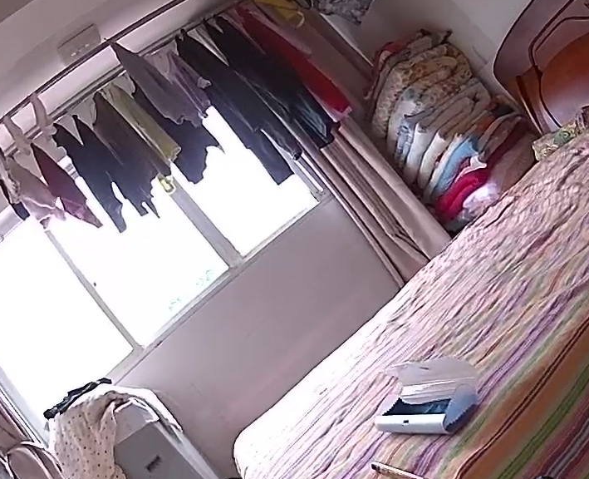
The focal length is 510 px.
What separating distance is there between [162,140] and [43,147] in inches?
26.42

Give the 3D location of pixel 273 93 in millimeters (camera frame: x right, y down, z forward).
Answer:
(-123, -800, 2719)

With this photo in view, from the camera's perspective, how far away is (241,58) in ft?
8.92

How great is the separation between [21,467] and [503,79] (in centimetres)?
285.2

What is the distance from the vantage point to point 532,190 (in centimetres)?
153.7

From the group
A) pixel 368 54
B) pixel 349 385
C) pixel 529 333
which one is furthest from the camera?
pixel 368 54

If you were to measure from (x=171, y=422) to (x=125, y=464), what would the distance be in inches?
12.72

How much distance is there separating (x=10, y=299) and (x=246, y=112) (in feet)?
5.76

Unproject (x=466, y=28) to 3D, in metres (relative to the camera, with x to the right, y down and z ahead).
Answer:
(0.890, -1.201, 2.544)

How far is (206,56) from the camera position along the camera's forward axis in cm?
268.1

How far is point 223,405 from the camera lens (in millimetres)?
2793

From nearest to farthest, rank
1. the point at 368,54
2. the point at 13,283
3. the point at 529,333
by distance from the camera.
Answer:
the point at 529,333, the point at 13,283, the point at 368,54

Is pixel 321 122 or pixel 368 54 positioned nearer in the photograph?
pixel 321 122

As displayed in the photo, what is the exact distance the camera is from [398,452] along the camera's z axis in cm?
49.3

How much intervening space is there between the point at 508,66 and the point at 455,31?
41.4 cm

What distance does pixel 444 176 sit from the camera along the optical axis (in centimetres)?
274.7

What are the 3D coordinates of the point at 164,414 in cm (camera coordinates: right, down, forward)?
(-63.7, 80.6, 228.3)

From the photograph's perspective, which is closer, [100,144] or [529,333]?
[529,333]

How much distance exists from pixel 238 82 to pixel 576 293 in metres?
2.44

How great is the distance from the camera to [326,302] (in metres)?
3.06

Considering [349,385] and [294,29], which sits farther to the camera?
[294,29]

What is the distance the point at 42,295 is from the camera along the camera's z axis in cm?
280.9

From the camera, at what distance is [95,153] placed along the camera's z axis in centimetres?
249.3
